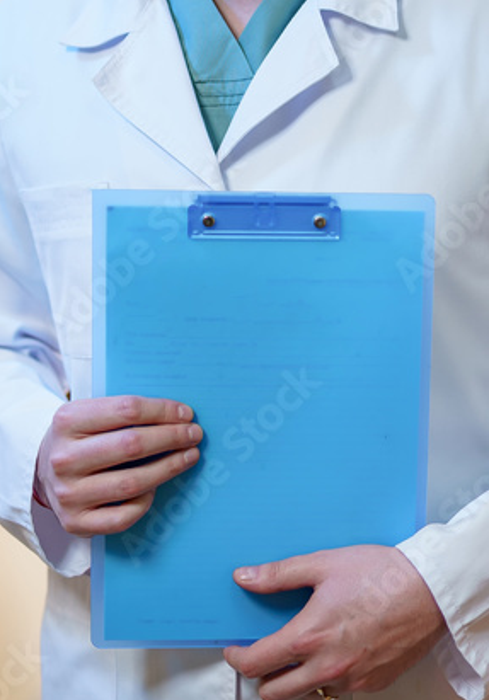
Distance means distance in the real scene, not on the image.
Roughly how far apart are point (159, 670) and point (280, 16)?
548 mm

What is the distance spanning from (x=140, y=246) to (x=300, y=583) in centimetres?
27

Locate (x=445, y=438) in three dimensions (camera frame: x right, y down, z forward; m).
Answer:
(0.16, 0.07, 1.30)

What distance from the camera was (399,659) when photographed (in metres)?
1.18

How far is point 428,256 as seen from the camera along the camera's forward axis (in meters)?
1.14

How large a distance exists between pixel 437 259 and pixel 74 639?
449mm

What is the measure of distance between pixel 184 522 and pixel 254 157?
0.98 ft

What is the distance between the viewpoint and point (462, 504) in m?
1.31

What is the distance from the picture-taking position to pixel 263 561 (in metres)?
1.21

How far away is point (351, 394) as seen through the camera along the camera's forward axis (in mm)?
1173

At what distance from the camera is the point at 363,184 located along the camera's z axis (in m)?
1.26

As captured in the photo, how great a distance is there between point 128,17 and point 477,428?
0.45 meters

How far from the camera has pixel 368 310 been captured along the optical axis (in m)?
1.16

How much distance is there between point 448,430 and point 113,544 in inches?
11.3

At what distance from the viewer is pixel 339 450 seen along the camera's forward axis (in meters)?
1.18

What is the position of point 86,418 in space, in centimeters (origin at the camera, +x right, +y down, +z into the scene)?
(-11, 5, 118)

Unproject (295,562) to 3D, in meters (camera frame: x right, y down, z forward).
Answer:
(0.04, 0.15, 1.18)

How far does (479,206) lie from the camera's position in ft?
4.13
